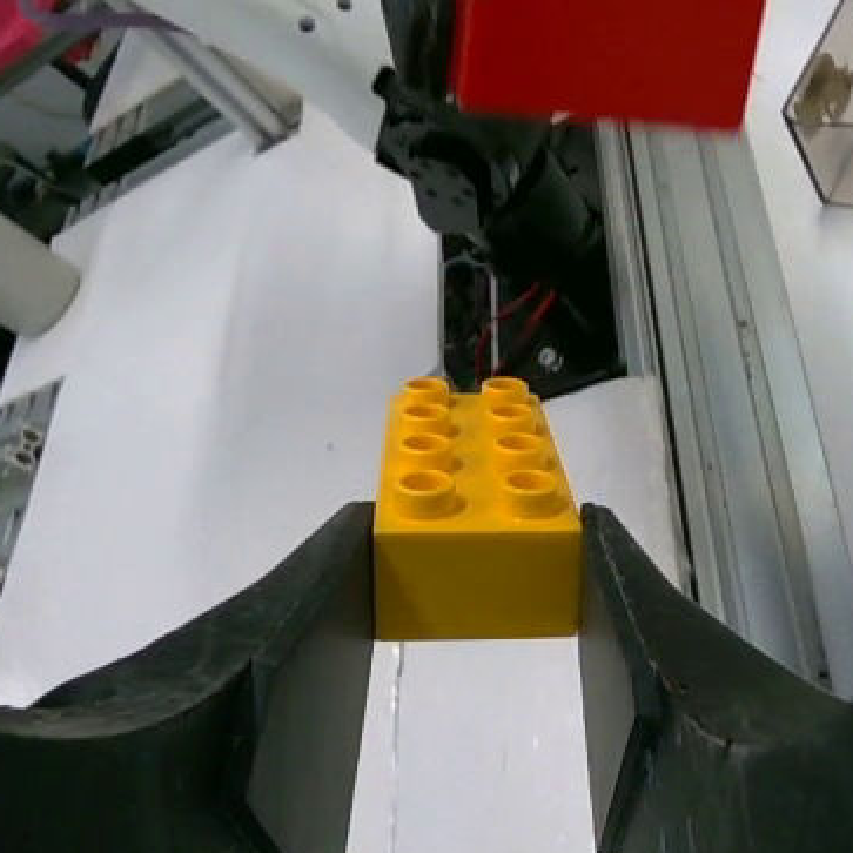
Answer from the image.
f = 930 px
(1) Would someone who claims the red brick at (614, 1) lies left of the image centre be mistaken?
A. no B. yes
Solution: B
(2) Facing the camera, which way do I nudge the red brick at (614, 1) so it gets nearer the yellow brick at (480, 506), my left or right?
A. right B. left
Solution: A
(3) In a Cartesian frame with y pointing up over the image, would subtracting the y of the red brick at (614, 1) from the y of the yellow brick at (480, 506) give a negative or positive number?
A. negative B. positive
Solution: A
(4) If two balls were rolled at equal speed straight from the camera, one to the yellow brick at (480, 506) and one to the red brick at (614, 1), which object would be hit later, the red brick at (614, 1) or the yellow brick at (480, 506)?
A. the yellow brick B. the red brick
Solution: A
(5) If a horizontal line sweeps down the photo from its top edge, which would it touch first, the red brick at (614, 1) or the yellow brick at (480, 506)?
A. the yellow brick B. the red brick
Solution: B
